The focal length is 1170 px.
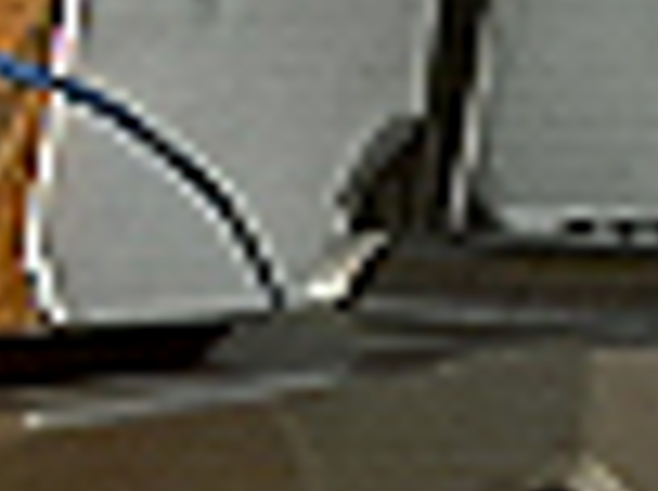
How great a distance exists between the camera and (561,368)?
0.823ft

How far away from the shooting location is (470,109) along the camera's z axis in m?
0.511

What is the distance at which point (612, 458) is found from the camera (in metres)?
0.267

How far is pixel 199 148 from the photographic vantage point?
0.572m

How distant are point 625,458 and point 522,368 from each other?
5.1 centimetres

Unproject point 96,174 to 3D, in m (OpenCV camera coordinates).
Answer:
(-0.111, -0.036, 0.612)

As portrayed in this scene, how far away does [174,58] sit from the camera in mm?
591

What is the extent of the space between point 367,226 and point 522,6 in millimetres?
121

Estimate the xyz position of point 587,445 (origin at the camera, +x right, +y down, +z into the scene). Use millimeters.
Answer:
(58, 45, 258)

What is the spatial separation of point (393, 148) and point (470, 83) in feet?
0.151

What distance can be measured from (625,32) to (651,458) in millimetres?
252

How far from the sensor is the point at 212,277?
55.6 cm

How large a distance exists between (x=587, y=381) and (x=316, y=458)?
0.093 m

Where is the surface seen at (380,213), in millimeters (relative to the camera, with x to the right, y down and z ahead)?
(23, -14, 501)

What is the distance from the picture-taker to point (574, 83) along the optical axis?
0.490 m

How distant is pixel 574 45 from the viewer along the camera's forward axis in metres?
0.494

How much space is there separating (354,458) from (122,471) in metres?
0.045

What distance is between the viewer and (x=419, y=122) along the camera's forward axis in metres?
0.500
